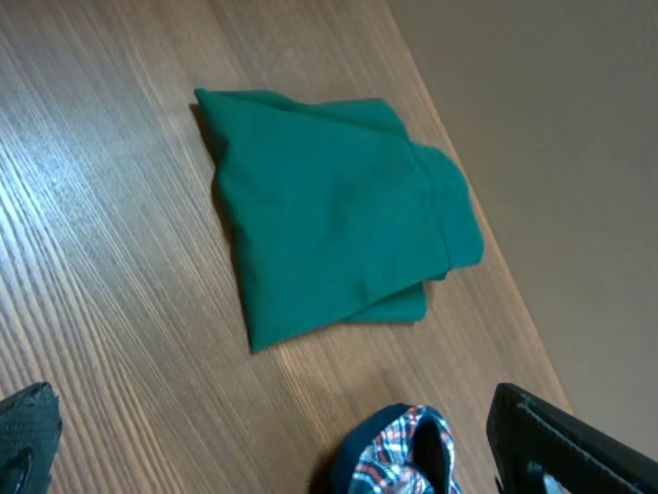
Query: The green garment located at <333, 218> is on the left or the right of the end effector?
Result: Right.
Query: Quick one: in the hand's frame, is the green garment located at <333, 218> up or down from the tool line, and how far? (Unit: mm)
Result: Down: 80mm.
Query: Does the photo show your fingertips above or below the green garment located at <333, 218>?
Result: Below.
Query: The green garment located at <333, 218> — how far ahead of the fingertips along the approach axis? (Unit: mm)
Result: ~298mm.
